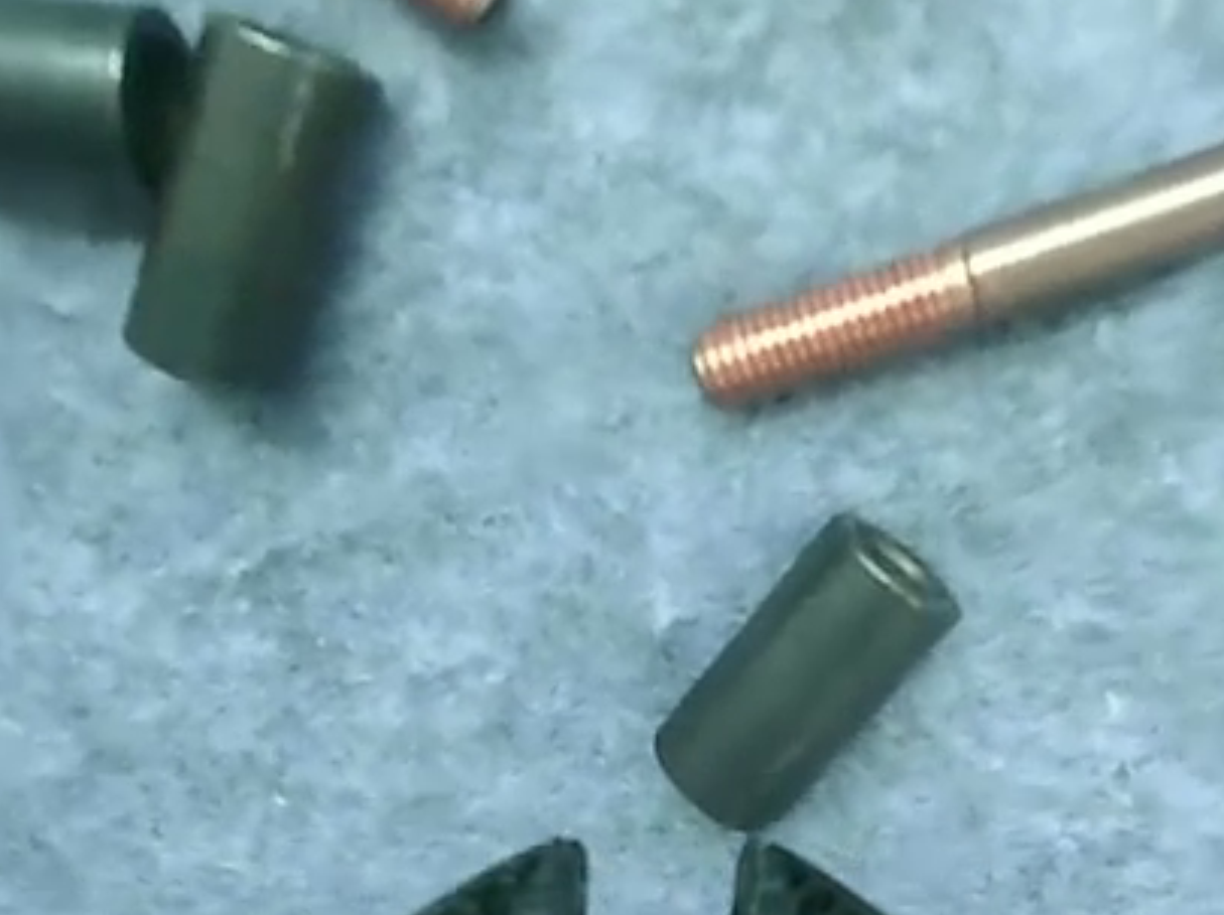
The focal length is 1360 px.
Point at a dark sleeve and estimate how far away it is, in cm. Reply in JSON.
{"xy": [808, 668], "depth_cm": 14.6}
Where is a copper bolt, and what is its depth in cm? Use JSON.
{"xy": [1089, 221], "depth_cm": 13.4}
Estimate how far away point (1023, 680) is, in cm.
15.8
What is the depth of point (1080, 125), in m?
0.14
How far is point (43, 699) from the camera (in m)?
0.17
